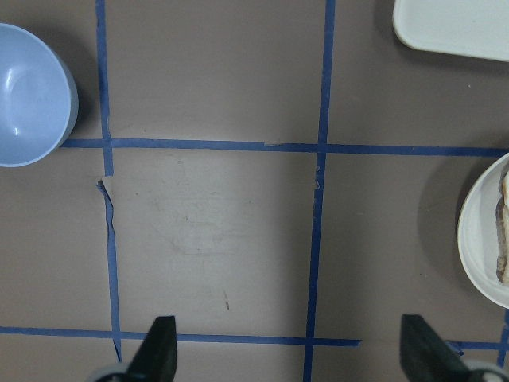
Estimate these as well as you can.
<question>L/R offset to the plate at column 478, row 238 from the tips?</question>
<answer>243 millimeters right</answer>
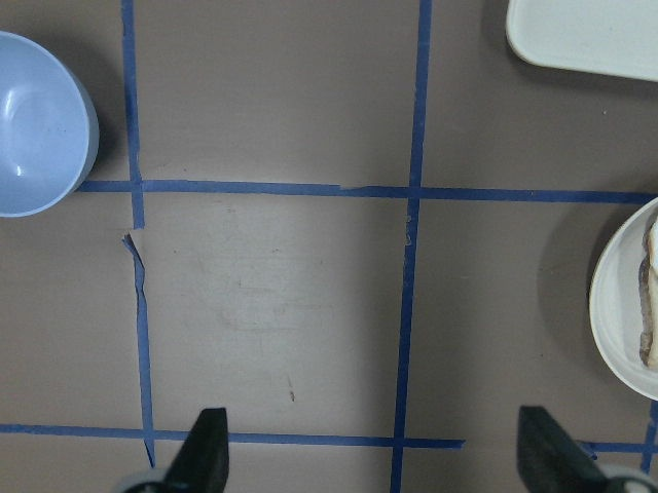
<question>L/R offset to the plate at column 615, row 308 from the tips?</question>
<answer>241 millimeters right</answer>
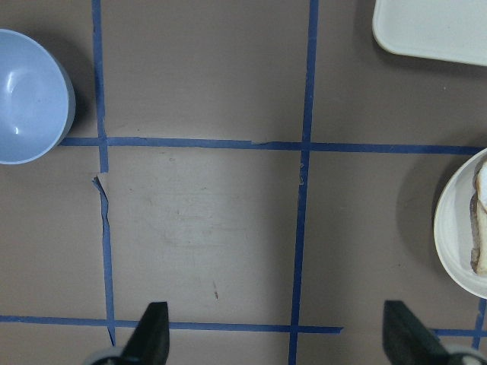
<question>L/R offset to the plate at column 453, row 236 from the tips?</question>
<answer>242 millimeters right</answer>
